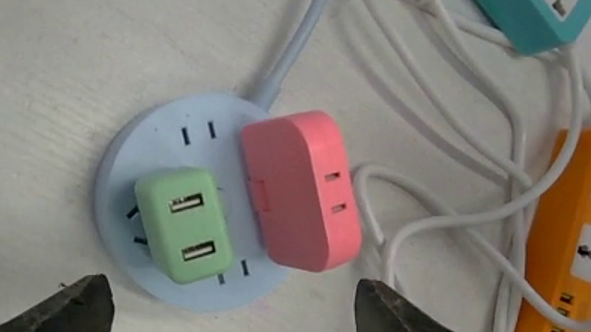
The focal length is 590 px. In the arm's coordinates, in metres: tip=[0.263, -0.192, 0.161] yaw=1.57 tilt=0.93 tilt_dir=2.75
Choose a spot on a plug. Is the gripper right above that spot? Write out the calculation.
Plug: pixel (298, 169)
Spot straight below the gripper: (114, 251)
Gap right in the image ≈ 0.058 m
Gap up in the image ≈ 0.036 m
Image right, in the arm's axes = (cos(yaw), sin(yaw)) = (cos(1.57), sin(1.57)) = (0.001, 1.000)
Image up, in the arm's axes = (-sin(yaw), cos(yaw)) = (-1.000, 0.001)
Move = gap right × image right + gap up × image up = 0.058 × (0.001, 1.000) + 0.036 × (-1.000, 0.001) = (-0.036, 0.058) m
Goal = tip + move = (0.263, -0.192) + (-0.036, 0.058) = (0.227, -0.134) m
Distance to move = √((-0.036)² + 0.058²) = 0.068 m
Lined up (within 0.02 m)? 0.068 ≥ 0.02, so no
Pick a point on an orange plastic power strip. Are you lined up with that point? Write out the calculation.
Orange plastic power strip: pixel (572, 244)
Spot straight below the gripper: (114, 251)
Gap right in the image ≈ 0.279 m
Gap up in the image ≈ -0.004 m
Image right, in the arm's axes = (cos(yaw), sin(yaw)) = (cos(1.57), sin(1.57)) = (0.001, 1.000)
Image up, in the arm's axes = (-sin(yaw), cos(yaw)) = (-1.000, 0.001)
Move = gap right × image right + gap up × image up = 0.279 × (0.001, 1.000) + (-0.004) × (-1.000, 0.001) = (0.004, 0.279) m
Goal = tip + move = (0.263, -0.192) + (0.004, 0.279) = (0.267, 0.087) m
Distance to move = √(0.004² + 0.279²) = 0.279 m
Lined up (within 0.02 m)? 0.279 ≥ 0.02, so no
